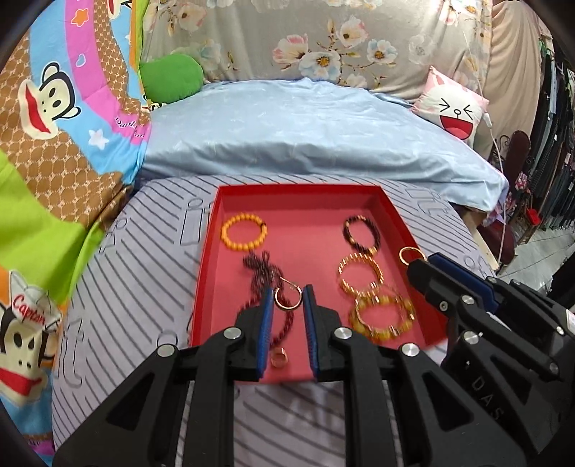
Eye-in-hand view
So how much further back is point x=470, y=157 than point x=252, y=333, then?
About 50.4 cm

So how much further back is point x=409, y=149 than point x=387, y=202, then?
About 20.0 cm

So how much further back is point x=368, y=73 than point x=385, y=323, then?
About 69.9 cm

Give the 3D distance separating point x=409, y=149 and point x=252, y=333.
About 59.6 cm

So how far away from us is point x=236, y=271 in this picture?
About 25.5 cm

